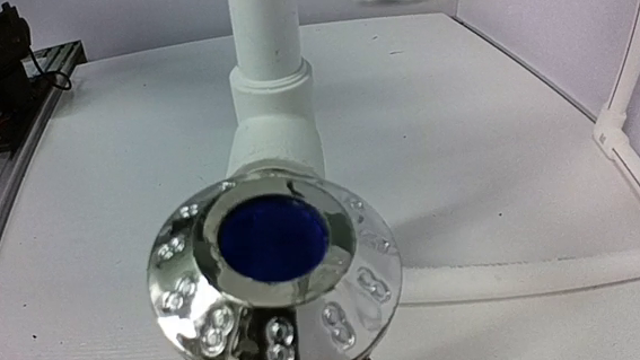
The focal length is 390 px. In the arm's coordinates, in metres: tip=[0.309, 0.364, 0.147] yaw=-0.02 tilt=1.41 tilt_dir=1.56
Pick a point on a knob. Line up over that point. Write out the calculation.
Knob: pixel (275, 273)
Going straight down, the gripper lands at: (287, 332)
Offset right in the picture ≈ -0.001 m
Offset up in the picture ≈ -0.009 m (measured in the arm's xy plane; from this camera angle, the point appears above the landing spot)
Picture right, in the arm's axes = (cos(yaw), sin(yaw)) = (cos(-0.02), sin(-0.02)) = (1.000, -0.020)
Picture up, in the arm's axes = (-sin(yaw), cos(yaw)) = (0.020, 1.000)
Move = offset right × picture right + offset up × picture up = -0.001 × (1.000, -0.020) + (-0.009) × (0.020, 1.000) = (-0.001, -0.009) m
New position = tip + move = (0.309, 0.364) + (-0.001, -0.009) = (0.308, 0.355) m
Length of the move = √((-0.001)² + (-0.009)²) = 0.009 m
Lined up before moving (within 0.02 m)? 0.009 < 0.02, so yes
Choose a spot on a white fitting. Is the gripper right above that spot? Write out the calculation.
White fitting: pixel (270, 121)
Going straight down, the gripper lands at: (287, 332)
Offset right in the picture ≈ -0.005 m
Offset up in the picture ≈ 0.079 m
Picture right, in the arm's axes = (cos(yaw), sin(yaw)) = (cos(-0.02), sin(-0.02)) = (1.000, -0.020)
Picture up, in the arm's axes = (-sin(yaw), cos(yaw)) = (0.020, 1.000)
Move = offset right × picture right + offset up × picture up = -0.005 × (1.000, -0.020) + 0.079 × (0.020, 1.000) = (-0.003, 0.079) m
New position = tip + move = (0.309, 0.364) + (-0.003, 0.079) = (0.306, 0.443) m
Length of the move = √((-0.003)² + 0.079²) = 0.079 m
Lined up (within 0.02 m)? 0.079 ≥ 0.02, so no
